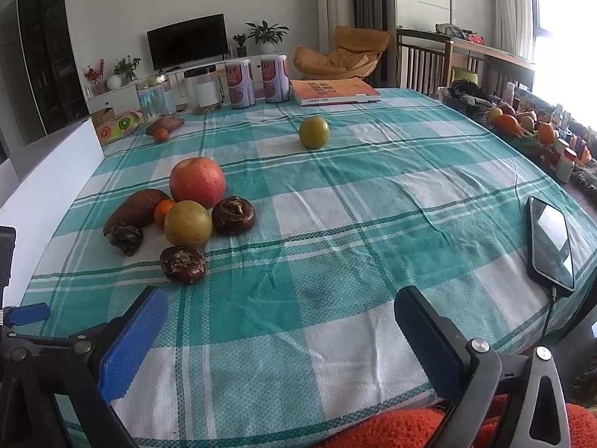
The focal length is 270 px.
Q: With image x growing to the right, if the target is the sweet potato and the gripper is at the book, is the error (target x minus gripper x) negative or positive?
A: Negative
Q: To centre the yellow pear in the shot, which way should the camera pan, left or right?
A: Left
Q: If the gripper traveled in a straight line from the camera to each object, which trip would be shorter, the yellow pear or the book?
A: The yellow pear
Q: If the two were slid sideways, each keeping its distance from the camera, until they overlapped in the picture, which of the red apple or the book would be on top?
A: The red apple
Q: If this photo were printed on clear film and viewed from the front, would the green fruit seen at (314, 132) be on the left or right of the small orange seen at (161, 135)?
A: Right
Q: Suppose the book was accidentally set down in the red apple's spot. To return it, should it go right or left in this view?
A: Right
